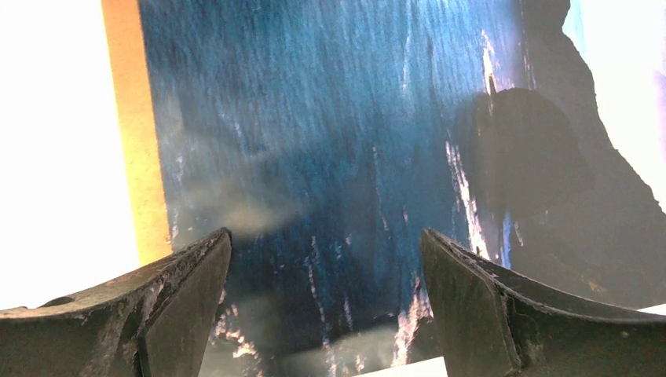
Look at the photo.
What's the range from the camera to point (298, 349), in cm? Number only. 15.5
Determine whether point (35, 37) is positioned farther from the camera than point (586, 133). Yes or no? No
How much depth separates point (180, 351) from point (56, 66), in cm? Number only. 4.8
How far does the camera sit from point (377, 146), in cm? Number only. 16.6
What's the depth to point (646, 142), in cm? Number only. 18.7
